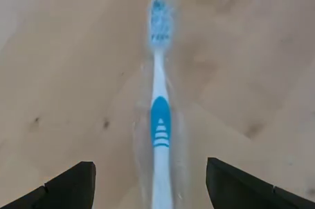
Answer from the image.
**Question:** In which direction and by how much should the end effector translate sideways to align with the wrapped toothbrush at (158, 138) in mm? A rough figure will do. Number only. Positive means right.
**Answer:** 8

**Question:** How far forward must the end effector still travel before its fingertips come level with the wrapped toothbrush at (158, 138) in mm? A rough figure will do. Number only.
**Answer:** 33

